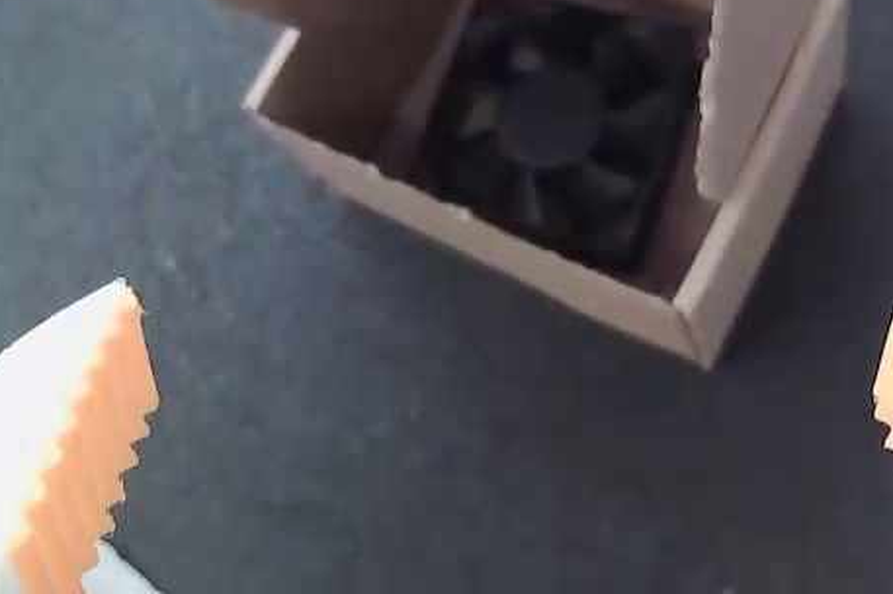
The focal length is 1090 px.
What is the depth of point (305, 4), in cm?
37.4
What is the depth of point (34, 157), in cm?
50.8
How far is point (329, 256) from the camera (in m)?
0.442
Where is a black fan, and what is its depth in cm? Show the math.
Position in the image: (563, 100)
Endpoints: (446, 80), (673, 157)
Apparent size = √((673 − 446)² + (157 − 80)²) = 240 px
Actual size ≈ 9.3 cm
Depth = focal length × actual size ÷ apparent size = 1090 × 9.3 ÷ 240 = 42.2 cm
